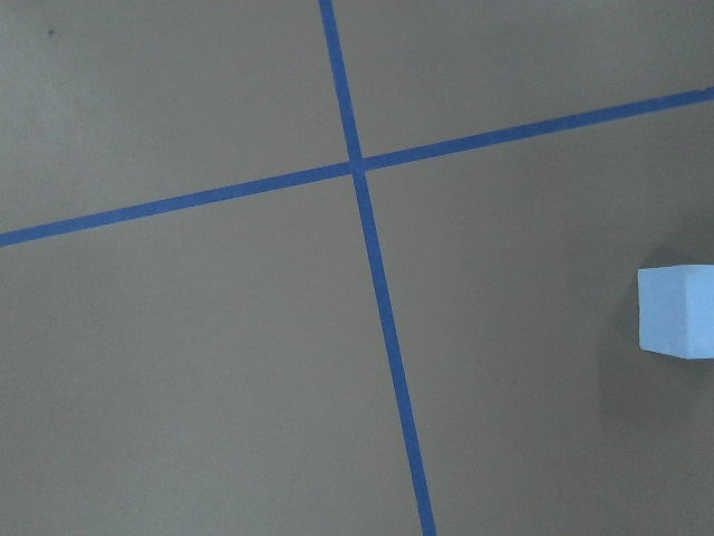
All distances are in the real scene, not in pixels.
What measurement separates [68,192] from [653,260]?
1.490ft

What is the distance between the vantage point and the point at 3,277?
40.7 centimetres

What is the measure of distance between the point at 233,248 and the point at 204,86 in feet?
0.42

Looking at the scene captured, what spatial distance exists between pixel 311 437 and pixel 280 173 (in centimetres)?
20.4

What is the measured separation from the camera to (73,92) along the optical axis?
41.0 centimetres

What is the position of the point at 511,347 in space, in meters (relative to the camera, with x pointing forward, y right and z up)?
(0.392, 0.117, -0.059)

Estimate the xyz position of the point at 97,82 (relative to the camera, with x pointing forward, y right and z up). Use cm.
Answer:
(41.0, -20.6, 14.9)

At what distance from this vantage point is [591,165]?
394 mm

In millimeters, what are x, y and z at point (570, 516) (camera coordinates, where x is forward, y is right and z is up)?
(387, 160, -184)

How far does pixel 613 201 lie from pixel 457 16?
0.19 meters

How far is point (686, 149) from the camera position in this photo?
0.39 m

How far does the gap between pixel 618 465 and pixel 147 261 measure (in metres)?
0.39

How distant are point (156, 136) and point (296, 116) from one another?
0.11 metres

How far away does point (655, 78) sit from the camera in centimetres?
39.4

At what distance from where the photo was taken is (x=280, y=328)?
399 millimetres

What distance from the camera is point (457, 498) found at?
390mm

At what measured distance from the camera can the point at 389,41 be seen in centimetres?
40.2

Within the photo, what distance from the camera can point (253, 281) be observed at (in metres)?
0.40
